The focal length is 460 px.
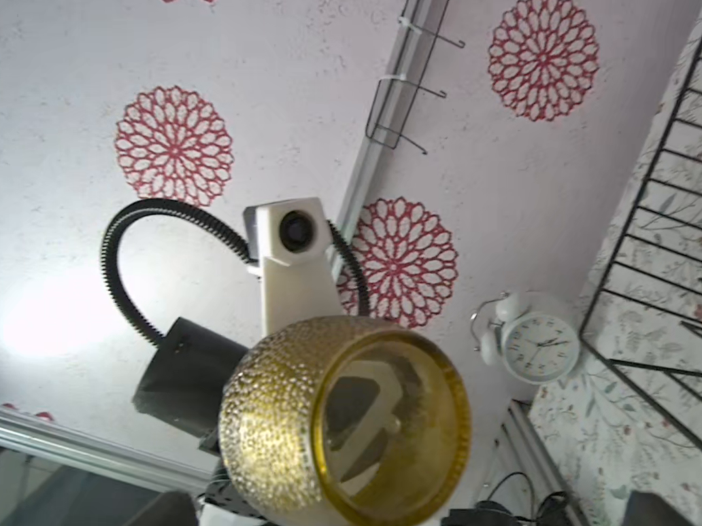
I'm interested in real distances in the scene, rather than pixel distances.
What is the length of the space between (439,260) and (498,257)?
9.8 centimetres

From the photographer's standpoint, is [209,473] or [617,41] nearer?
[617,41]

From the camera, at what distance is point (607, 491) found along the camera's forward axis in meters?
0.463

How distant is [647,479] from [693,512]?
0.200 ft

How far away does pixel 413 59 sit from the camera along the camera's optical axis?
66.2 centimetres

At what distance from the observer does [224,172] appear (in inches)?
28.41

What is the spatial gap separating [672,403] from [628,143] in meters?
0.420

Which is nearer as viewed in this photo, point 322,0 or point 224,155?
point 322,0

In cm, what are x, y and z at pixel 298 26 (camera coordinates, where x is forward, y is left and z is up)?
(67.4, 7.1, 31.9)

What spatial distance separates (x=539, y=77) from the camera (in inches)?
26.12

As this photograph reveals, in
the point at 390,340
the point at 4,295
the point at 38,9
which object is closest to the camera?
the point at 390,340

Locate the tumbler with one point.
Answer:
(343, 427)

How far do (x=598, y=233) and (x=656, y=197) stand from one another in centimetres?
17.0

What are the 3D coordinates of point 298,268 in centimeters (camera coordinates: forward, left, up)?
(24.1, 2.5, -0.3)

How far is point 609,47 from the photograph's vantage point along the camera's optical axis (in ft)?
2.121

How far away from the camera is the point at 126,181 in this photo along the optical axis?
735 millimetres

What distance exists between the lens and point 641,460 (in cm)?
42.8

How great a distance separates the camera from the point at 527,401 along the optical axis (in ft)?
2.455
